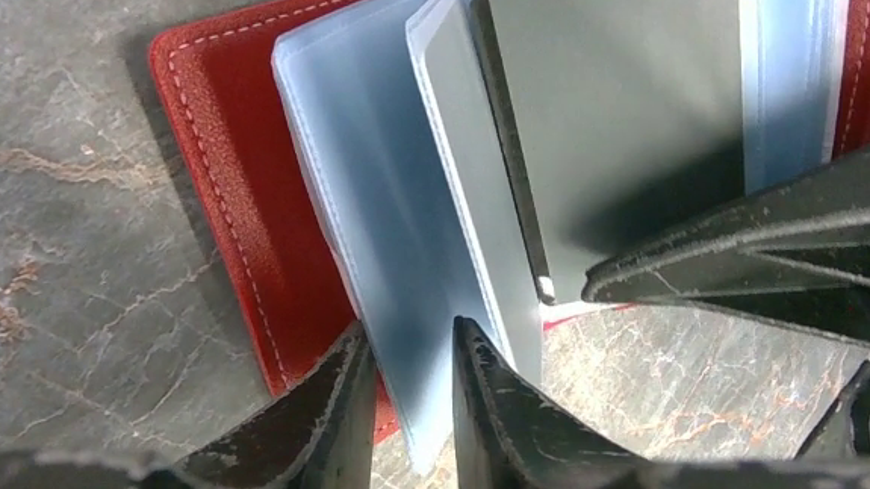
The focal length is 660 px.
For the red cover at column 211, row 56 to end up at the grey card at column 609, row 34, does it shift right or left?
right
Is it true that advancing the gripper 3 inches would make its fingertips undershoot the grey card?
no
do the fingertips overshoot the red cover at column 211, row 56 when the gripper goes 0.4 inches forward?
no
